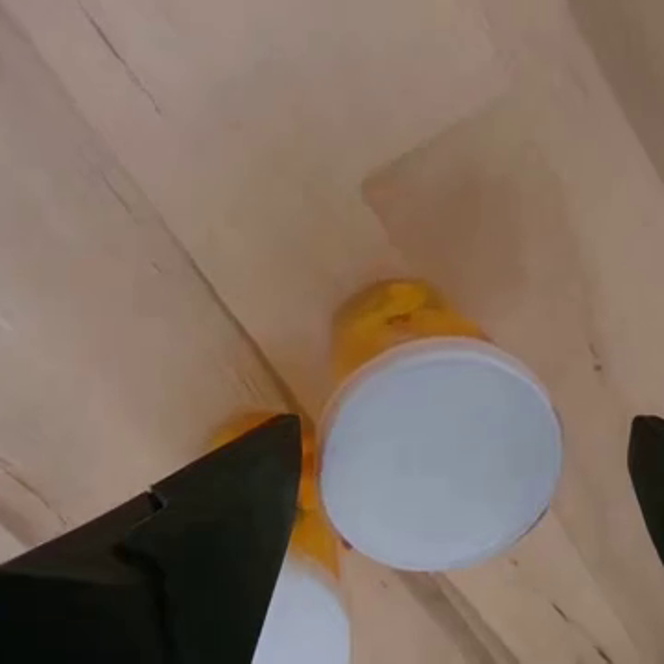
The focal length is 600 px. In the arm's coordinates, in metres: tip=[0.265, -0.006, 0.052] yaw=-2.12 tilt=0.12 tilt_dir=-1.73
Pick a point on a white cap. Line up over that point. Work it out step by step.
White cap: at (439, 421)
Going straight down, the gripper lands at: (474, 435)
Error right in the picture ≈ -0.007 m
Error up in the picture ≈ 0.005 m
Picture right, in the arm's axes = (cos(yaw), sin(yaw)) = (cos(-2.12), sin(-2.12)) = (-0.522, -0.853)
Picture up, in the arm's axes = (-sin(yaw), cos(yaw)) = (0.853, -0.522)
Move = error right × picture right + error up × picture up = -0.007 × (-0.522, -0.853) + 0.005 × (0.853, -0.522) = (0.008, 0.003) m
Target = tip + move = (0.265, -0.006) + (0.008, 0.003) = (0.273, -0.003) m
Distance to move = √(0.008² + 0.003²) = 0.009 m
Lined up before the move (within 0.02 m)? 0.009 < 0.02, so yes
